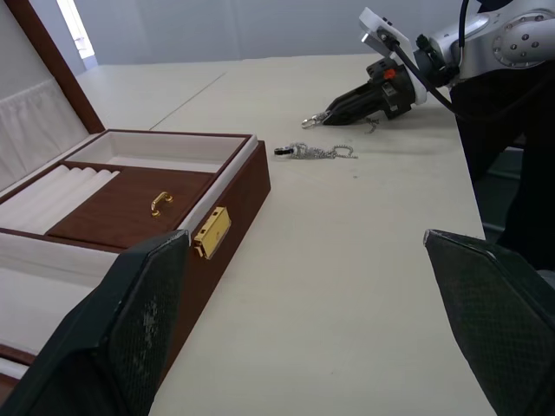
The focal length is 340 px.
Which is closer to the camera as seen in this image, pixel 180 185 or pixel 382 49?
pixel 180 185

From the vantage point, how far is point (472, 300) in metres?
0.077

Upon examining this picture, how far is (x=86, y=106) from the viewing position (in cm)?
33.1

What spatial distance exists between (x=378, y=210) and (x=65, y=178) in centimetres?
24.8

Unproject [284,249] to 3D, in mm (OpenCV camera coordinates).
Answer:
(5, 32, 257)

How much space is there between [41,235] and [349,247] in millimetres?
199

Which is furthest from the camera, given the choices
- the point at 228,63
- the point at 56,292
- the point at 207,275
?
the point at 228,63

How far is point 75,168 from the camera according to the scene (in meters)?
0.275

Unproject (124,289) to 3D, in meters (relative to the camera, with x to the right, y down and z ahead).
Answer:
(-0.029, 0.015, 0.064)

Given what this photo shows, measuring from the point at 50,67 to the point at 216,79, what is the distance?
36.4 cm

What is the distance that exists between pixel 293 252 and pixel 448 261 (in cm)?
16.9

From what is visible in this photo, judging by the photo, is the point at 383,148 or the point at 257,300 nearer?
the point at 257,300

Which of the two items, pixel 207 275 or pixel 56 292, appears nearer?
pixel 56 292

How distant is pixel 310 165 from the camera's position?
0.351m

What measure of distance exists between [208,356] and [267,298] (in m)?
0.050

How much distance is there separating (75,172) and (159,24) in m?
0.747

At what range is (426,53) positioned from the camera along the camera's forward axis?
0.362 m

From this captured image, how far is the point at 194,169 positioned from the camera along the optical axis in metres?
0.312

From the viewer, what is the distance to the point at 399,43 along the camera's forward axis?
1.127ft

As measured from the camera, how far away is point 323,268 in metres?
0.237

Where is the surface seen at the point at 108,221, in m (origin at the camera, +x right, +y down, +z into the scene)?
(-0.102, 0.009, 0.206)

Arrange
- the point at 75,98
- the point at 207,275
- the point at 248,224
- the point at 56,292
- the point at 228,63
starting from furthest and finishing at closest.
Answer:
1. the point at 228,63
2. the point at 75,98
3. the point at 248,224
4. the point at 207,275
5. the point at 56,292

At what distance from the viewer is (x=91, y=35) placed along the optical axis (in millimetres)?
936
